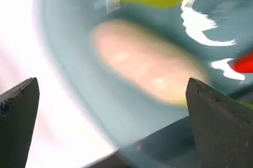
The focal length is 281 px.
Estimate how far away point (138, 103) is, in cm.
36.1
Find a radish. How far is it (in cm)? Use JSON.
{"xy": [148, 61], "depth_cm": 28.4}
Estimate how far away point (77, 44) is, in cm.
36.2
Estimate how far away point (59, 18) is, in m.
0.36
